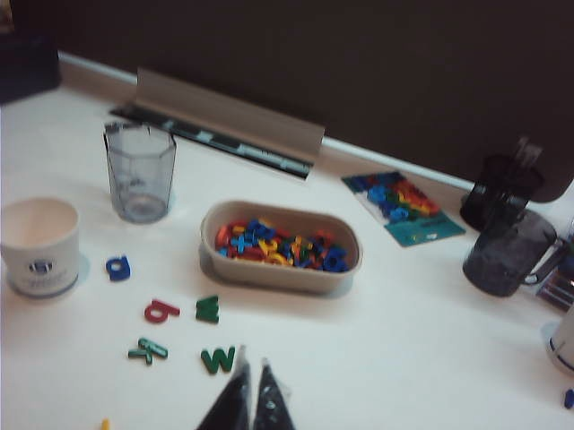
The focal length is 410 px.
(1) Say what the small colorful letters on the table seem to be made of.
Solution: They seem to be made of plastic.
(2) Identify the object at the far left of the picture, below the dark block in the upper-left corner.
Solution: It is a white cup with a small dark logo on its side.
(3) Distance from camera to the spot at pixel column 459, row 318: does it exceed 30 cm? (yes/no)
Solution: Yes
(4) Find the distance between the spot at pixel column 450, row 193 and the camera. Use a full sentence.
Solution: Along the camera's viewing axis, the spot at pixel column 450, row 193 is 73.1 cm out.
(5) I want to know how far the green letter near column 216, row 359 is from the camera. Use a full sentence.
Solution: The green letter near column 216, row 359 lies at roughly 38.8 cm from the camera.
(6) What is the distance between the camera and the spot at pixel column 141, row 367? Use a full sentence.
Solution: From the lens, the spot at pixel column 141, row 367 is about 37.5 cm away.
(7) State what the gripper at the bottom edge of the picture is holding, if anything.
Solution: The gripper does not appear to be holding anything.
